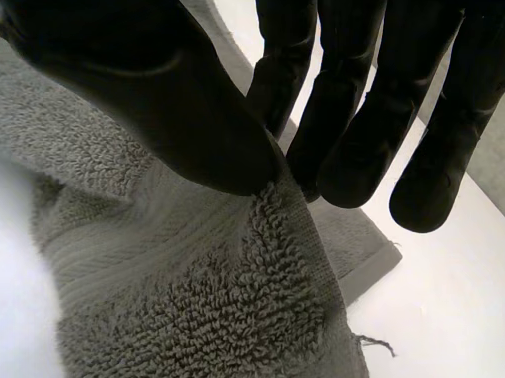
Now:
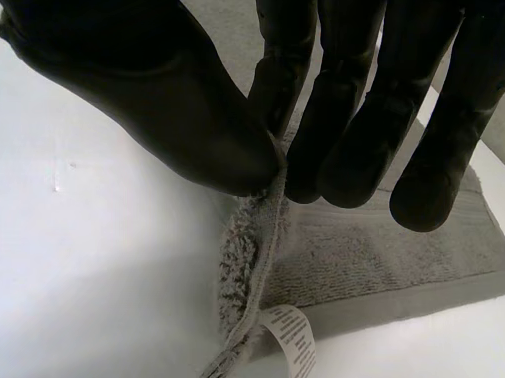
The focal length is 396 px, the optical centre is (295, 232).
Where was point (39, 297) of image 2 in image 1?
out of view
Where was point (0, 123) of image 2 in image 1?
out of view
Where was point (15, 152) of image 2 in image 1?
out of view
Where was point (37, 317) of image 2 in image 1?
out of view
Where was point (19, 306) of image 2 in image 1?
out of view
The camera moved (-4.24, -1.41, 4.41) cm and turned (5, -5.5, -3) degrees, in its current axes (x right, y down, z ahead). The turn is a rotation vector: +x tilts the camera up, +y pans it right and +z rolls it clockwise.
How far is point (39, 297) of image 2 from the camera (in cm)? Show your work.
Match in image 1: out of view, so can't triangulate
Depth ≈ 14.8 cm
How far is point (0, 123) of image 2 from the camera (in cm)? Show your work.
Match in image 1: out of view, so can't triangulate
Depth ≈ 18.5 cm
